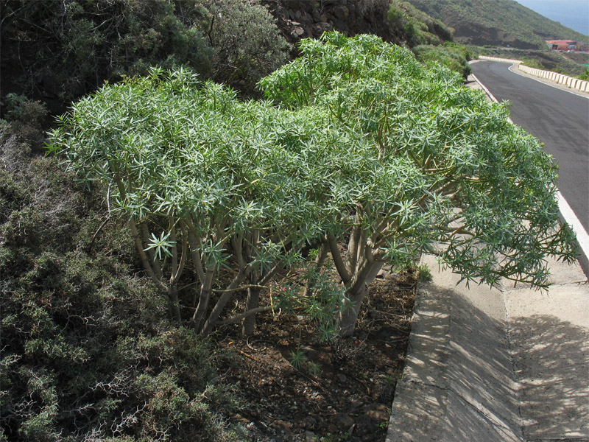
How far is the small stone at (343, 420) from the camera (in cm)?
391.4
